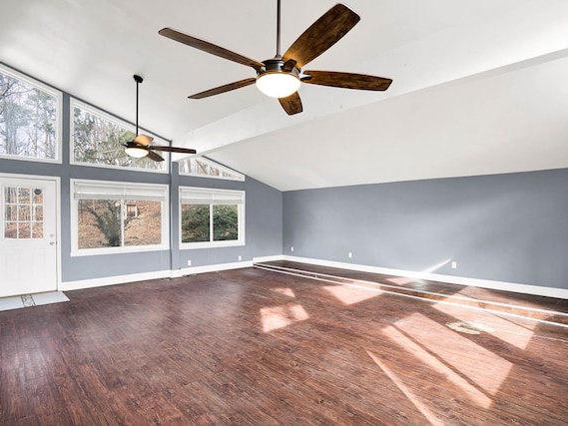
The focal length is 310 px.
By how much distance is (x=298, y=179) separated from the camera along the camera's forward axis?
7.94m

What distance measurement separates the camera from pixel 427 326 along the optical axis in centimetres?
382

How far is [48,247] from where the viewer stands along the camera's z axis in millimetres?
5595

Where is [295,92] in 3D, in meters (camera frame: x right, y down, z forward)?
(0.09, -0.92, 2.35)

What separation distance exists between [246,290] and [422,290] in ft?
10.4

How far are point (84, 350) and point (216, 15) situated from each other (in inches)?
144

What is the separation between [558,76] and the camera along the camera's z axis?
3022mm

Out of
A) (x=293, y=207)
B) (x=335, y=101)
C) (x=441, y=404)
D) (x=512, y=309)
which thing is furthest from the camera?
(x=293, y=207)

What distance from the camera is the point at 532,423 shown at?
2031 mm

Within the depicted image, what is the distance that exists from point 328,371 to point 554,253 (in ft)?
15.1

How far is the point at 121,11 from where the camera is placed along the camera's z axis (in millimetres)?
3319

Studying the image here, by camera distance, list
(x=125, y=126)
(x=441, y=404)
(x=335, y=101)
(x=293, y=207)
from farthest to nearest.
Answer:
(x=293, y=207)
(x=125, y=126)
(x=335, y=101)
(x=441, y=404)

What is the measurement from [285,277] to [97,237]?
154 inches

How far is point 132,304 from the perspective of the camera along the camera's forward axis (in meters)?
4.89

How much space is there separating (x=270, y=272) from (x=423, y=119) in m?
4.79

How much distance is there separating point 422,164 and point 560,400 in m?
4.09

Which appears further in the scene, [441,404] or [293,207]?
[293,207]

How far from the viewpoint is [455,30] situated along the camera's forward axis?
2.71m

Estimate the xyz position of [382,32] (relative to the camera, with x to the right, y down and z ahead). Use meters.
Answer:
(0.92, -1.69, 2.89)

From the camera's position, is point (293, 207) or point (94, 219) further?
point (293, 207)

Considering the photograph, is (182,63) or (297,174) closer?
(182,63)

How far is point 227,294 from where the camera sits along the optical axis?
17.9 ft

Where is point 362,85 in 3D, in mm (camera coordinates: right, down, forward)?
(600, -971, 2354)
